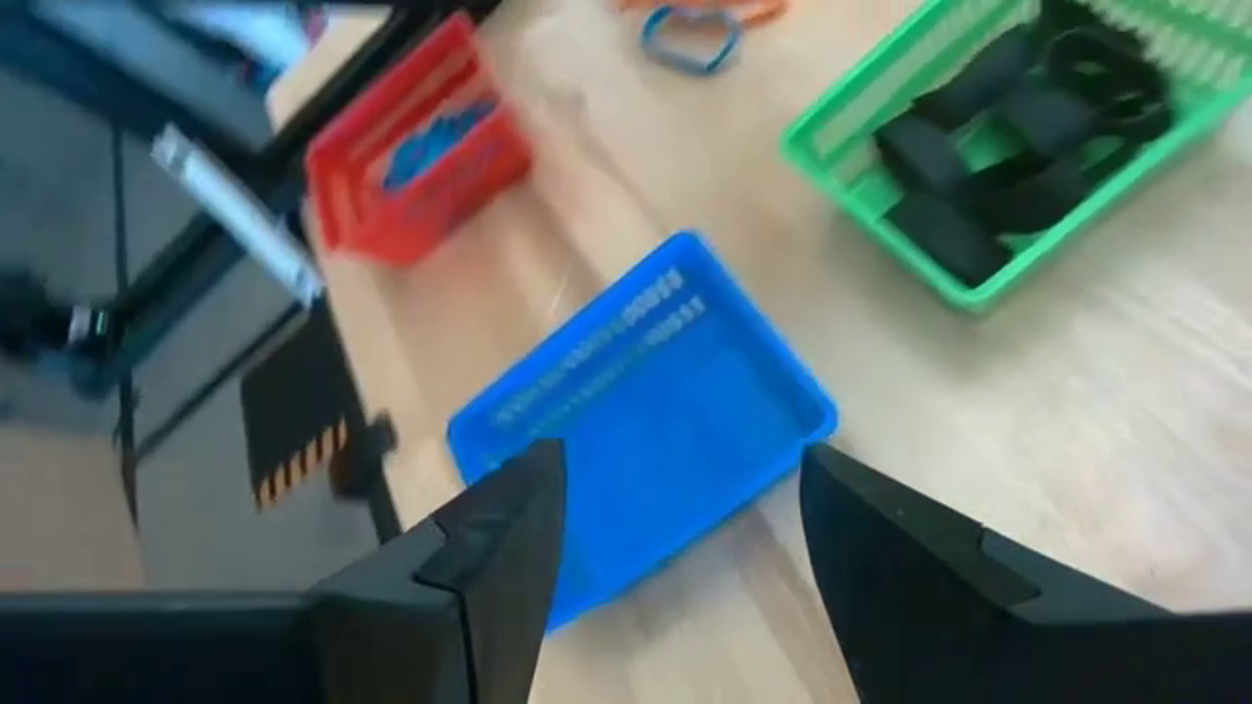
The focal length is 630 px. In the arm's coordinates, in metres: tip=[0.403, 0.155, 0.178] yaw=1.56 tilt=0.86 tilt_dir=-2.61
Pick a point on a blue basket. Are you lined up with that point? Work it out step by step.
Blue basket: at (646, 419)
Going straight down, the gripper lands at: (885, 533)
Gap right in the image ≈ -0.106 m
Gap up in the image ≈ 0.059 m
Image right, in the arm's axes = (cos(yaw), sin(yaw)) = (cos(1.56), sin(1.56)) = (0.011, 1.000)
Image up, in the arm's axes = (-sin(yaw), cos(yaw)) = (-1.000, 0.011)
Move = gap right * image right + gap up * image up = -0.106 * (0.011, 1.000) + 0.059 * (-1.000, 0.011) = (-0.060, -0.105) m
New position = tip + move = (0.403, 0.155) + (-0.060, -0.105) = (0.343, 0.050) m
Distance to move = sqrt((-0.060)^2 + (-0.105)^2) = 0.121 m
Lined up (within 0.02 m)? 0.121 >= 0.02, so no
